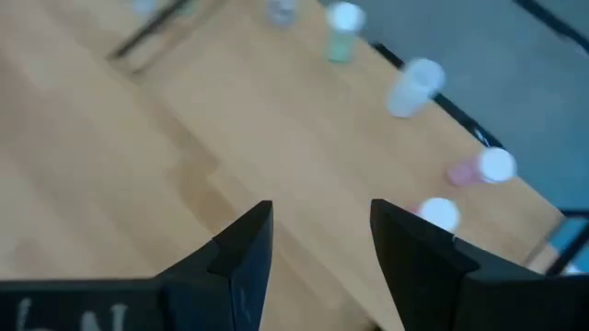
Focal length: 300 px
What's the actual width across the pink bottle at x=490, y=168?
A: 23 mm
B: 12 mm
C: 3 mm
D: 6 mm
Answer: A
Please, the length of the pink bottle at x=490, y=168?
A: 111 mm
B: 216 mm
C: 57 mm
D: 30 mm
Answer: C
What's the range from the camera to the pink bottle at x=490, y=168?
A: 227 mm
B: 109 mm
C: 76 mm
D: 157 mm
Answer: A
